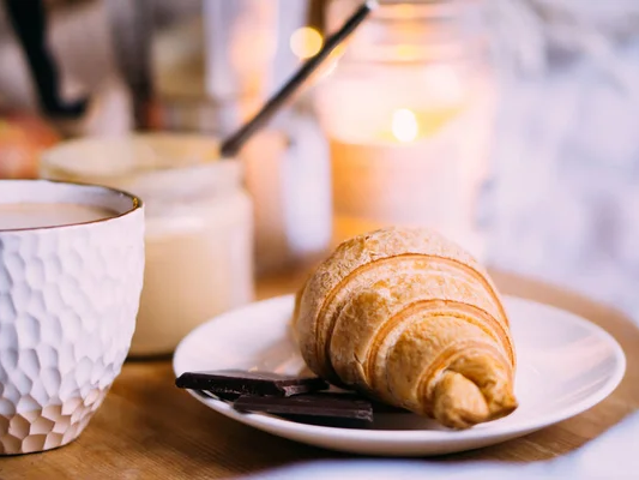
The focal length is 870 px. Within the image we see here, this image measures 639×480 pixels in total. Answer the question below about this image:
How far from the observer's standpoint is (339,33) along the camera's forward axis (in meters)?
0.62

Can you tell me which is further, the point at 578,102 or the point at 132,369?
the point at 578,102

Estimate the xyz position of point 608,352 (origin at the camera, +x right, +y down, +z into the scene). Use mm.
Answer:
(183, 71, 553)

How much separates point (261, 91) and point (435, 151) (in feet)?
0.58

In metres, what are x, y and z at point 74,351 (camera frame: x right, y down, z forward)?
(-0.13, 0.06, 0.48)

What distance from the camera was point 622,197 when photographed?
1063mm

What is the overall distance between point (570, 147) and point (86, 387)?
2.53ft

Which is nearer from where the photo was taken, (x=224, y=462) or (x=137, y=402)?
(x=224, y=462)

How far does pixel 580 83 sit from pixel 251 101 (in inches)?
18.0

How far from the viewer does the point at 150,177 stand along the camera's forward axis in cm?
65

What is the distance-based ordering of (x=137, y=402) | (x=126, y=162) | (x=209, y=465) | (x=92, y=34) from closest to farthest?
(x=209, y=465)
(x=137, y=402)
(x=126, y=162)
(x=92, y=34)

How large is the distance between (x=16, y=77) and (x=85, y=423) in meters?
0.69

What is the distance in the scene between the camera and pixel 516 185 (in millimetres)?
1124

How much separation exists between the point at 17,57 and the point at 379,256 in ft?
2.45

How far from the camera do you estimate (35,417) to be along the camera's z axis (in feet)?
1.59

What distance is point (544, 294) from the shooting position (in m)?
0.80

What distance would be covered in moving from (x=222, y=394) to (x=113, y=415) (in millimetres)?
103

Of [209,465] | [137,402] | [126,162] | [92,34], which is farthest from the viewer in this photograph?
[92,34]

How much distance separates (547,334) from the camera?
2.00ft

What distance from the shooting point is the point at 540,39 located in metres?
1.06

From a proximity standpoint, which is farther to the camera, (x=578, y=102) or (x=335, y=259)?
(x=578, y=102)

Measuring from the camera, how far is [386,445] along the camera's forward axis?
1.46 ft

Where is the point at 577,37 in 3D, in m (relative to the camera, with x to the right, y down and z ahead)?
(0.31, -0.24, 1.05)
